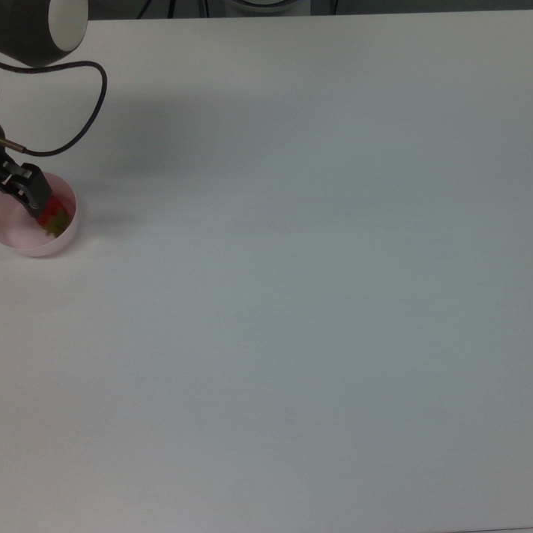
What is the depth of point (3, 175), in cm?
73.8
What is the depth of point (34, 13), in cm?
57.2
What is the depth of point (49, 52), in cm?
60.5
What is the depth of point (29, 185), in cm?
74.1
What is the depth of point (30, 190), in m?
0.747
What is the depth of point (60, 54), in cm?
61.6
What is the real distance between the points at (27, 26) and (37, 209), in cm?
29.1
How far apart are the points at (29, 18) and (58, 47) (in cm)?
3.8
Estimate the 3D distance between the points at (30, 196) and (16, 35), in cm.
22.7
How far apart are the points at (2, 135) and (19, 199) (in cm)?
8.7
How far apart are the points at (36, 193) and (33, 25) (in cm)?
23.5
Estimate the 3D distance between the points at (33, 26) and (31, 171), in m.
0.206
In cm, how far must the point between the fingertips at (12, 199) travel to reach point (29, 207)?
4.8
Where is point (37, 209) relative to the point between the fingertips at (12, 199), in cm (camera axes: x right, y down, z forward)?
4.2, 1.4, -2.5
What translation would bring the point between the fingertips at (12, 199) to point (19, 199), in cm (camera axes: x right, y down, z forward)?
3.4, 0.5, -5.7
